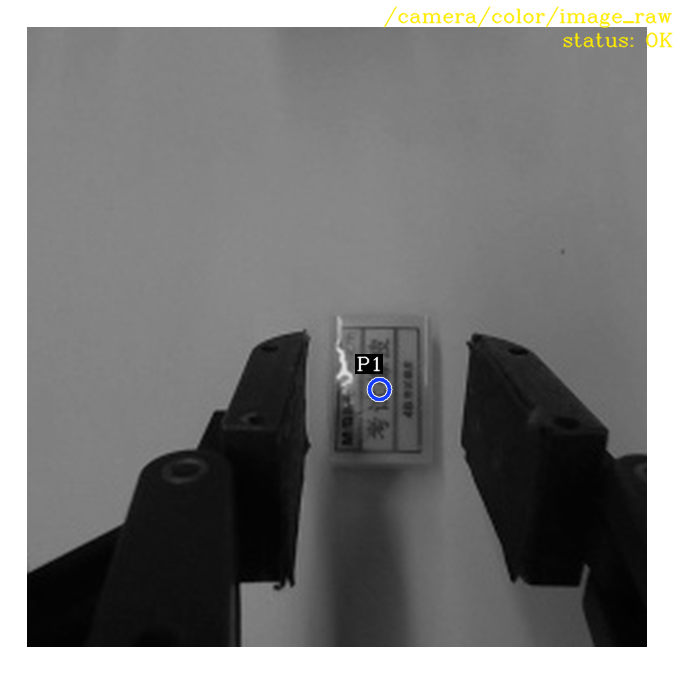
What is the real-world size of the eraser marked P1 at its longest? My estimate is 1.3 inches.
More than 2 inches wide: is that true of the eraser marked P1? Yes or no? No
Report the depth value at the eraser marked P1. It's about 4.8 inches away.
